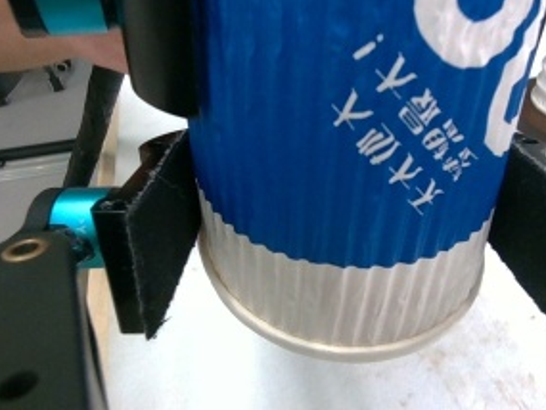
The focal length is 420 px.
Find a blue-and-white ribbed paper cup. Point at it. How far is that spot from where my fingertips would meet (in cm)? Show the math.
Where the fingertips would meet: pixel (337, 203), depth ≈ 11.2 cm
Blue-and-white ribbed paper cup: pixel (368, 45), depth ≈ 5.7 cm
Ahead = object depth − fingertip depth = 5.7 − 11.2 = -5.5 cm
Right of the fingertips ≈ 0.0 cm
Down from the fingertips ≈ -2.5 cm
Straight-line distance = √(ahead² + right² + down²) = √((-5.5)² + 0.0² + (-2.5)²) = 6.0 cm
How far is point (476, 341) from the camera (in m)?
0.193
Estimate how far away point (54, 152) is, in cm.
133.3
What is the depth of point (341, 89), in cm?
6.9
